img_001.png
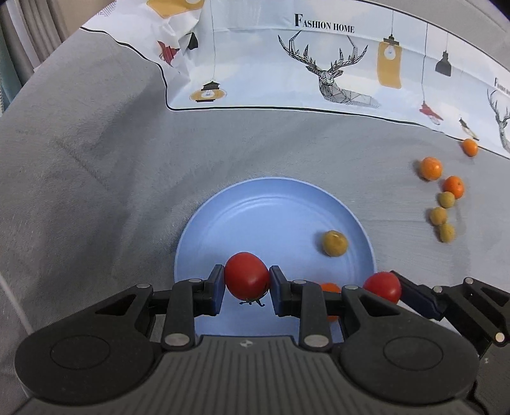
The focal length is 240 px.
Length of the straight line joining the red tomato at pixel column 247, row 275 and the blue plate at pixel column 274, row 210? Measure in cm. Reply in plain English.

From the red tomato at pixel column 247, row 275 to the blue plate at pixel column 274, row 210 it is 12.9 cm.

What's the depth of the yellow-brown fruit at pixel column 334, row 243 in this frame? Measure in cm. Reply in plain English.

The distance between the camera and the yellow-brown fruit at pixel column 334, row 243 comes out to 22.4 cm.

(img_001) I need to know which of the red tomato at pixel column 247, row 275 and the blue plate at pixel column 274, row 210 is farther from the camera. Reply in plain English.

Between the red tomato at pixel column 247, row 275 and the blue plate at pixel column 274, row 210, the object deeper in the scene is the blue plate.

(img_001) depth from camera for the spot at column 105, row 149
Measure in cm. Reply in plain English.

The spot at column 105, row 149 appears at a camera distance of 20.4 cm.

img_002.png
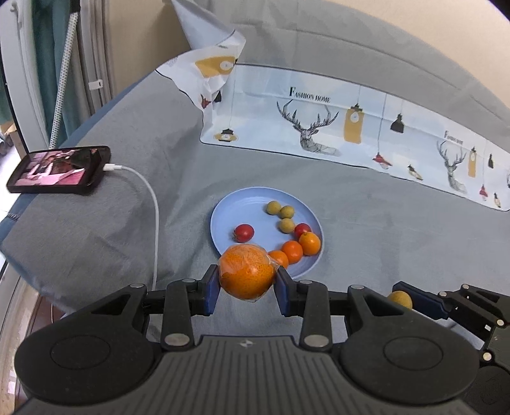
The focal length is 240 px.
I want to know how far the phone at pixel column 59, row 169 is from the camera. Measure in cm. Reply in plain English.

The range from the camera to the phone at pixel column 59, row 169 is 21.6 cm.

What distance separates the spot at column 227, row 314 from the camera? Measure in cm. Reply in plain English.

In this image, the depth of the spot at column 227, row 314 is roughly 29.9 cm.

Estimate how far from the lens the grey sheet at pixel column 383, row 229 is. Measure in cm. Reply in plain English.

The camera depth at the grey sheet at pixel column 383, row 229 is 45.7 cm.

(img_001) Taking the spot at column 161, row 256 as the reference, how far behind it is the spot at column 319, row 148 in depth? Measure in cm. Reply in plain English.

The range offset of the spot at column 319, row 148 beyond the spot at column 161, row 256 is 8.6 cm.

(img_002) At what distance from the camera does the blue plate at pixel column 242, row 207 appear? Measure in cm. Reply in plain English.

As far as I can tell, the blue plate at pixel column 242, row 207 is 43.4 cm from the camera.

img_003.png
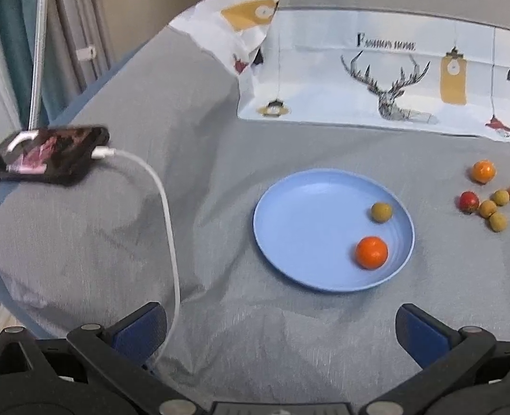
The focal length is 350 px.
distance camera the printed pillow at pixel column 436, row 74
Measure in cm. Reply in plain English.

The printed pillow at pixel column 436, row 74 lies at roughly 64.0 cm from the camera.

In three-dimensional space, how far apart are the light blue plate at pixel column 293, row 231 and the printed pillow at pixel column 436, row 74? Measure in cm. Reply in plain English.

Measured in 3D, the distance from the light blue plate at pixel column 293, row 231 to the printed pillow at pixel column 436, row 74 is 50.5 cm.

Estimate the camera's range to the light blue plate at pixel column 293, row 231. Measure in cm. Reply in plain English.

From the viewpoint of this photo, the light blue plate at pixel column 293, row 231 is 42.8 cm away.

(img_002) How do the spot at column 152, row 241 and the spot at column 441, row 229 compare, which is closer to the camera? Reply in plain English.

In the depth comparison of the spot at column 152, row 241 and the spot at column 441, row 229, the closer one is the spot at column 152, row 241.

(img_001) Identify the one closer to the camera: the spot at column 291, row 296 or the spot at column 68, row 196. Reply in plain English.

Looking at the spot at column 291, row 296 and the spot at column 68, row 196, what sits nearer the lens is the spot at column 291, row 296.

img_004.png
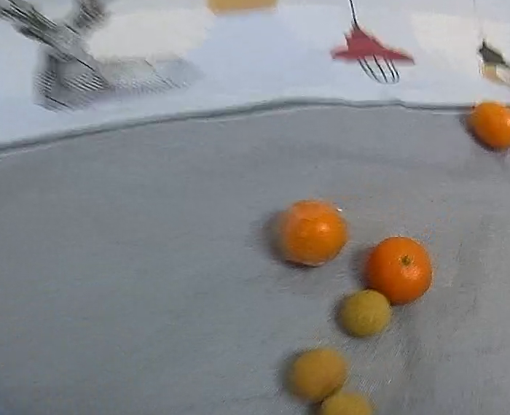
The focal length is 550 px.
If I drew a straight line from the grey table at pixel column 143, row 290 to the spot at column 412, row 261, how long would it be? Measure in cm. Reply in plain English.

Going straight from the grey table at pixel column 143, row 290 to the spot at column 412, row 261 covers 14.8 cm.

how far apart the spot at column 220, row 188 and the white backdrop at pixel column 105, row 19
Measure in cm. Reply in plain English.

The vector from the spot at column 220, row 188 to the white backdrop at pixel column 105, row 19 has a length of 20.3 cm.

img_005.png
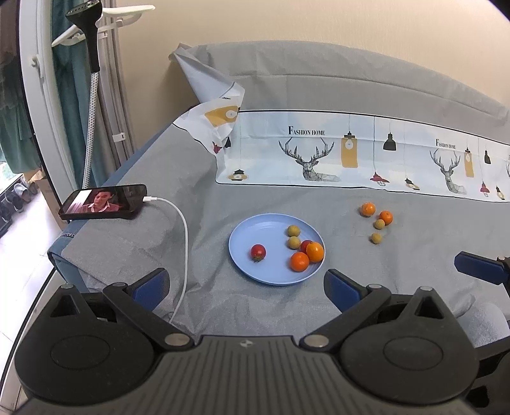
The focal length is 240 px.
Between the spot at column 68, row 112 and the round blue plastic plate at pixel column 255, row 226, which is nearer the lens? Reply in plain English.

In the depth comparison of the round blue plastic plate at pixel column 255, row 226 and the spot at column 68, row 112, the closer one is the round blue plastic plate at pixel column 255, row 226.

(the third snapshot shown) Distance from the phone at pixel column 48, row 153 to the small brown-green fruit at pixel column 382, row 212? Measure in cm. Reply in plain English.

The distance of the small brown-green fruit at pixel column 382, row 212 from the phone at pixel column 48, row 153 is about 38.6 cm.

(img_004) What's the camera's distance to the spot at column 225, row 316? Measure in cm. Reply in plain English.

The distance between the camera and the spot at column 225, row 316 comes out to 28.3 cm.

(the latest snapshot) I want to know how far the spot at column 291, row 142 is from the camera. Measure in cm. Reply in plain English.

The distance between the lens and the spot at column 291, row 142 is 76.7 cm.

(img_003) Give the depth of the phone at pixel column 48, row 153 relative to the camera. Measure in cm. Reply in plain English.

Seen from the camera, the phone at pixel column 48, row 153 lies at a depth of 29.7 cm.

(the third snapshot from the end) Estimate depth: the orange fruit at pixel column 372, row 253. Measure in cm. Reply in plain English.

In camera coordinates, the orange fruit at pixel column 372, row 253 has a depth of 37.5 cm.

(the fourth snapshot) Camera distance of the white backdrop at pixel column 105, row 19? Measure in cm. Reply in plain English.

The depth of the white backdrop at pixel column 105, row 19 is 43.1 cm.

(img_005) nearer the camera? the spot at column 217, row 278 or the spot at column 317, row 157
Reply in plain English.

Between the spot at column 217, row 278 and the spot at column 317, row 157, the one closer to the camera is the spot at column 217, row 278.

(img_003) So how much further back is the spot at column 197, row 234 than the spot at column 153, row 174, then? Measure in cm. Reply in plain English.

From the camera, the spot at column 197, row 234 is more distant than the spot at column 153, row 174 by 9.3 cm.

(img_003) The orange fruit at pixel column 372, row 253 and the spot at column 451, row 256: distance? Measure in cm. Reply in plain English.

The Euclidean distance from the orange fruit at pixel column 372, row 253 to the spot at column 451, row 256 measures 11.6 cm.

